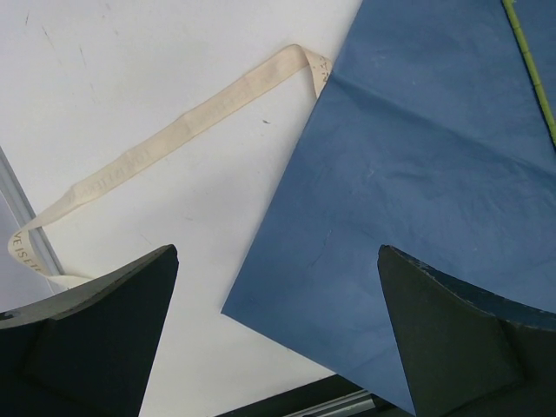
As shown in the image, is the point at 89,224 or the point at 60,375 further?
the point at 89,224

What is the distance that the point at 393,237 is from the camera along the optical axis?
12.70 inches

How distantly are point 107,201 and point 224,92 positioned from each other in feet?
0.564

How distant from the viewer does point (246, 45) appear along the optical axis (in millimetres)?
319

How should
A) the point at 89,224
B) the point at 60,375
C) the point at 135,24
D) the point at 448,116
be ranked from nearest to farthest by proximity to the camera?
the point at 60,375 → the point at 448,116 → the point at 135,24 → the point at 89,224

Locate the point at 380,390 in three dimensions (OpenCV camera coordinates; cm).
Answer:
(9.8, 17.7, 34.4)

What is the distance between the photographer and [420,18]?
29.5 cm

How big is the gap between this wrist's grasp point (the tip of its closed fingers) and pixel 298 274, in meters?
0.194

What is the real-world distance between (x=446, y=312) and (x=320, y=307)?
10.34 inches

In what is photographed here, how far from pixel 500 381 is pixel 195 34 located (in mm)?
358

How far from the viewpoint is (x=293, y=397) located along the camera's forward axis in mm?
364

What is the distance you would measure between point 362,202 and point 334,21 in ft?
0.564

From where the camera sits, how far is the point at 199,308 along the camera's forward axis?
361 mm

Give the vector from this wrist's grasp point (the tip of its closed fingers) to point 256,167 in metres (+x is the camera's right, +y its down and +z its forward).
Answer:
(-0.027, -0.067, 0.184)

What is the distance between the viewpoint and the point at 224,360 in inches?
14.38

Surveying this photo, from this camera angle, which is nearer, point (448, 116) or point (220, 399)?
point (448, 116)

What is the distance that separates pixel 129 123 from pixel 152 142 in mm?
32

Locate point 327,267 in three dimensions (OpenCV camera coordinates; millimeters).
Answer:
(42, 49, 334)

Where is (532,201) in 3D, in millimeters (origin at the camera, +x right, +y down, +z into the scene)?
(226, -15, 303)

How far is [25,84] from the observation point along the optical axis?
0.350 m

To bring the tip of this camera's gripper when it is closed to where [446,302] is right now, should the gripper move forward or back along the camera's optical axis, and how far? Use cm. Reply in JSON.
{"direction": "back", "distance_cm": 6.3}

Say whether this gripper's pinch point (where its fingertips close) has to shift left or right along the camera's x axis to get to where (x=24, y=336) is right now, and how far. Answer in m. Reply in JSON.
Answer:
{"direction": "left", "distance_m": 0.046}

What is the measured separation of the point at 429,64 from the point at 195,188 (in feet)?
0.822

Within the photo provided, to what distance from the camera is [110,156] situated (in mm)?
350

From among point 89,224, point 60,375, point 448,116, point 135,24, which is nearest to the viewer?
point 60,375

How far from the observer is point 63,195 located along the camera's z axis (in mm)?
361

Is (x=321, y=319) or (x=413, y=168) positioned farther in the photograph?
(x=321, y=319)
